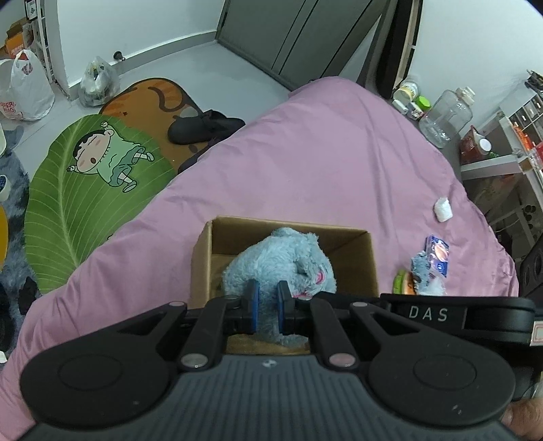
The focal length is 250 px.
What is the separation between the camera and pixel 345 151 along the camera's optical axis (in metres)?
0.403

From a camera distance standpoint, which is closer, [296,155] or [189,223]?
[189,223]

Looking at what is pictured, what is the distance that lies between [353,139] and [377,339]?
41.9cm

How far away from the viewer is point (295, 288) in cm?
16.0

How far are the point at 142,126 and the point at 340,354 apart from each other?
99.0 centimetres

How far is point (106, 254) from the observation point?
22.7 cm

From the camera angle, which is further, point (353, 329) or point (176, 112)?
point (176, 112)

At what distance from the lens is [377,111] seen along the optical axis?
0.484 metres

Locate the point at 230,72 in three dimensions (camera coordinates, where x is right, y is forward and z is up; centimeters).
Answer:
(-19.4, 110.9, 78.8)

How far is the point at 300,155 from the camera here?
0.369 m

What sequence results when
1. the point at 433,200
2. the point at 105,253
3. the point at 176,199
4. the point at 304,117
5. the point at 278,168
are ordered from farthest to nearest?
the point at 433,200
the point at 304,117
the point at 278,168
the point at 176,199
the point at 105,253

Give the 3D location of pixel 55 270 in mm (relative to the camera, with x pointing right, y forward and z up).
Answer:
(-618, 530, -129)

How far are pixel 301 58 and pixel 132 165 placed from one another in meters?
0.922

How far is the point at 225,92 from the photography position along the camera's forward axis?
3.405 feet

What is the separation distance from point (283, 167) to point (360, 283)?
19.2 cm

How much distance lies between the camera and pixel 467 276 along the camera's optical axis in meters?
0.398

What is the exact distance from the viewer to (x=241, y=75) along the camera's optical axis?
1121mm

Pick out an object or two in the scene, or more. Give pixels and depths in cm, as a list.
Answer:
- open cardboard box [370,261]: 22.7 cm
- blue plush toy [278,263]: 16.5 cm
- pink bedspread [322,163]: 37.7 cm
